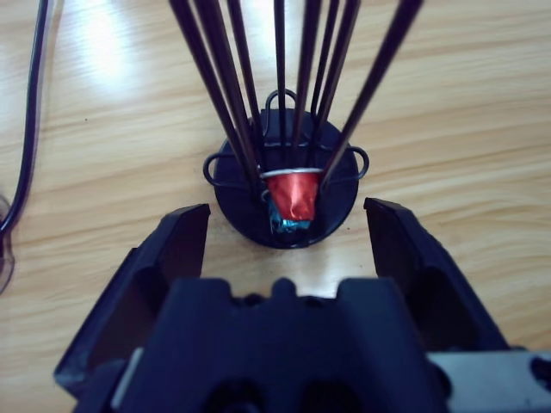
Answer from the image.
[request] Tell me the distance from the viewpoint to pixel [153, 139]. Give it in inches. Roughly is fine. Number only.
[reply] 8
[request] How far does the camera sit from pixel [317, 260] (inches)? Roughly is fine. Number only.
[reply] 8
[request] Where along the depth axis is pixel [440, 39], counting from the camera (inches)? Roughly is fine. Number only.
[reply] 9
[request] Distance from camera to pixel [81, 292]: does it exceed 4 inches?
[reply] Yep.
